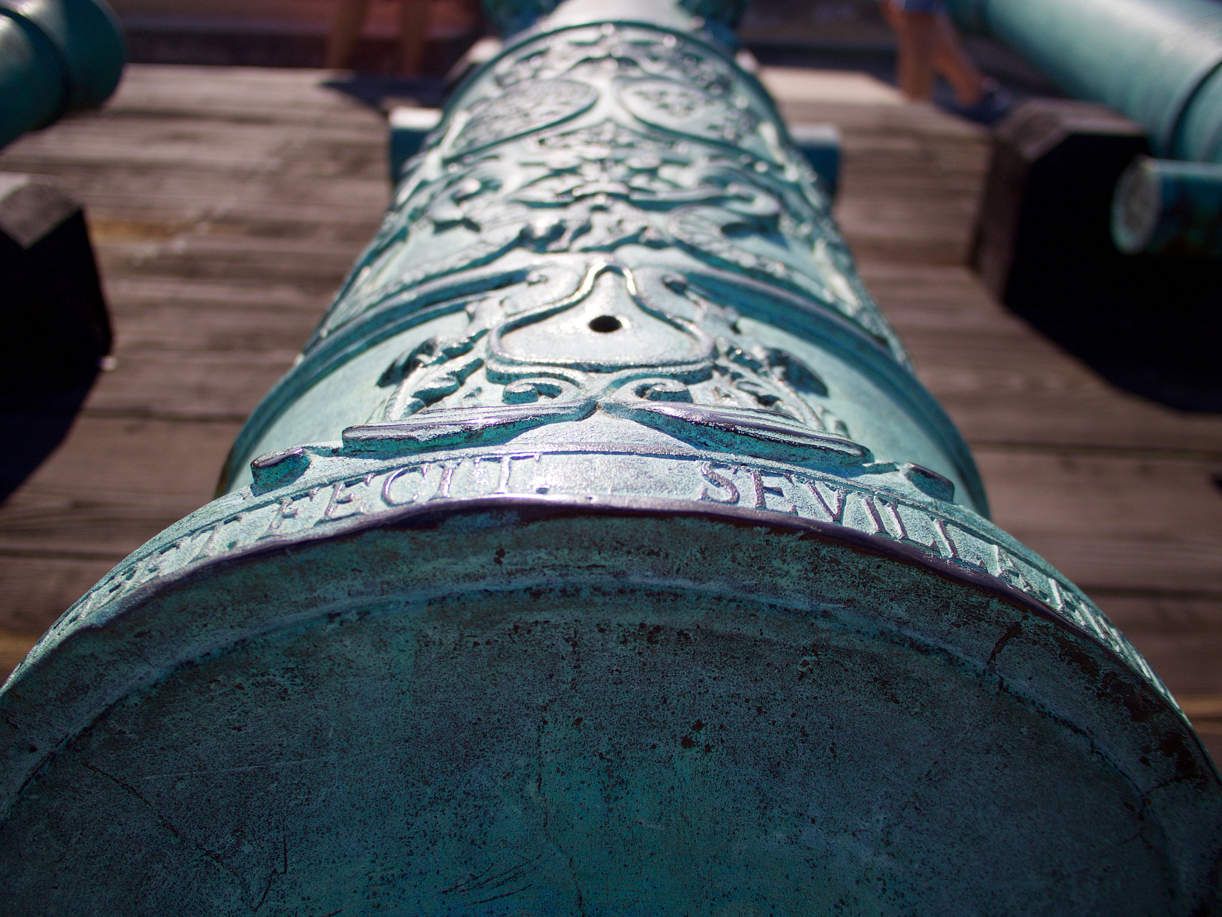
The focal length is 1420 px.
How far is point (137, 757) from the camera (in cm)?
84.4
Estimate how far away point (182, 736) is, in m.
0.845
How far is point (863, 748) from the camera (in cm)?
86.0
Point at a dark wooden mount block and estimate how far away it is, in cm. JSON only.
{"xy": [1050, 192], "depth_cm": 177.8}
